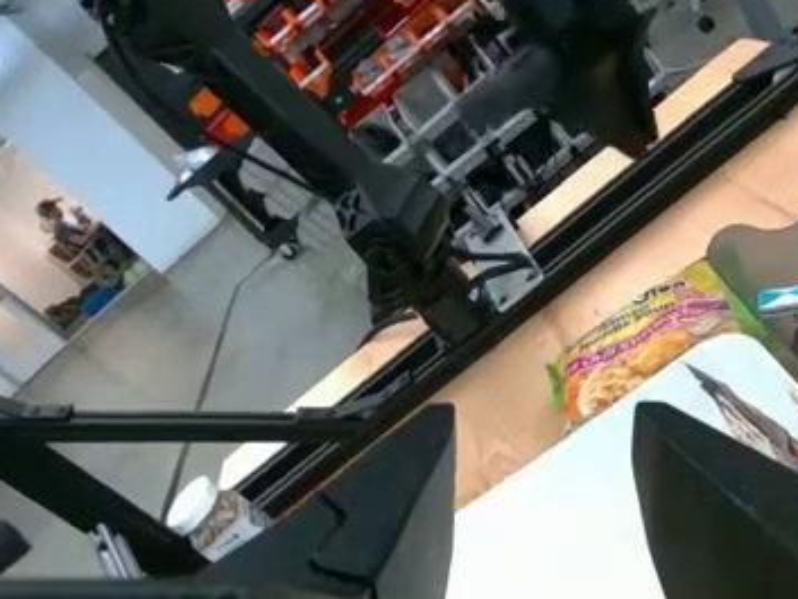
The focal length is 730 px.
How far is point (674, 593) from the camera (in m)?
0.090
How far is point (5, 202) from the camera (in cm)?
466.7
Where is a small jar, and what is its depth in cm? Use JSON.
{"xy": [213, 518], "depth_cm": 55.0}
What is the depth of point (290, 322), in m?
3.712
